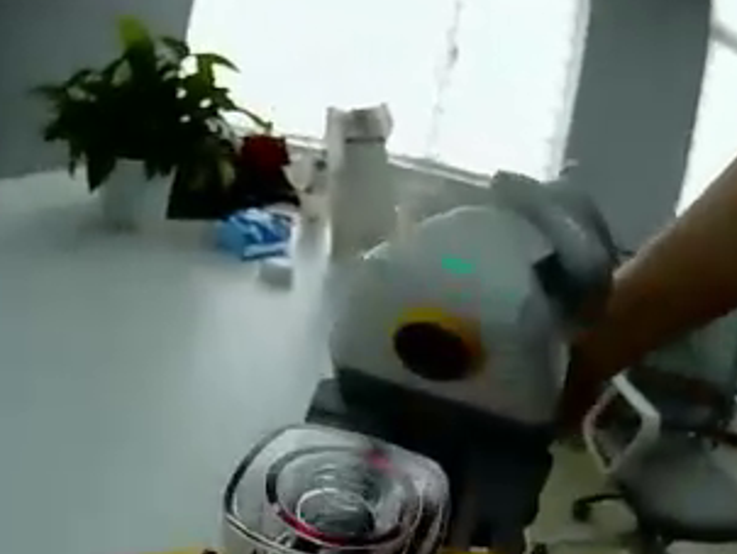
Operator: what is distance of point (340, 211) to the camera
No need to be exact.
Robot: ~83 cm.
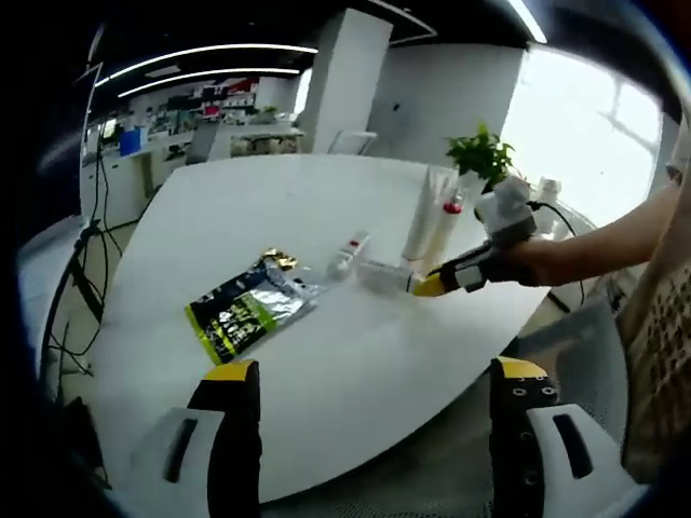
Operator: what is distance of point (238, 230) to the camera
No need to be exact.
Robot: ~40 cm.
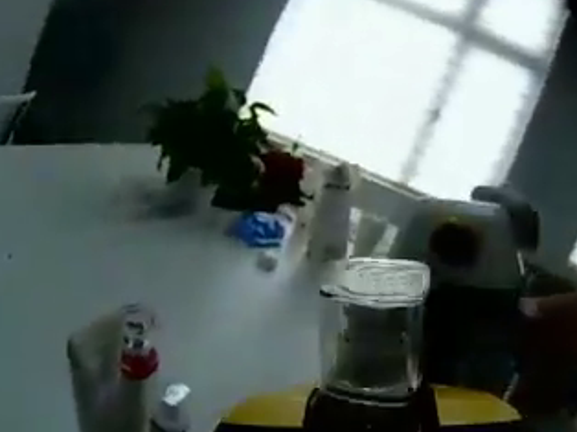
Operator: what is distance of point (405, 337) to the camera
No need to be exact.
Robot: ~10 cm.
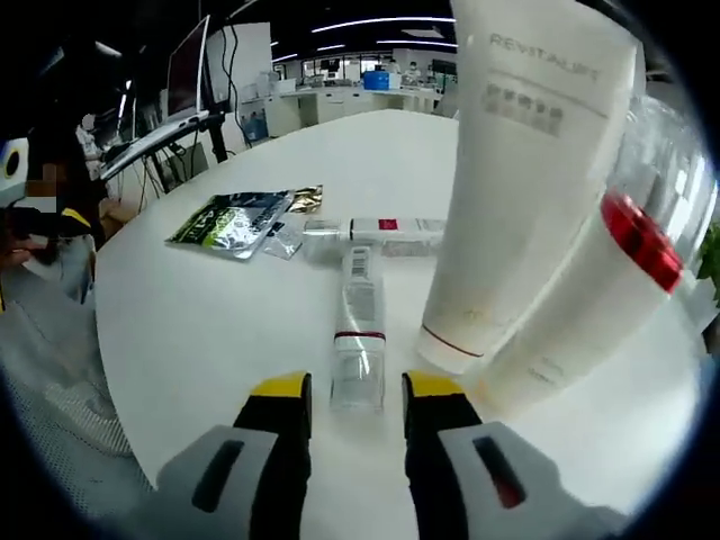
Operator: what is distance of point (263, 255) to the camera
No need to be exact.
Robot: ~21 cm.
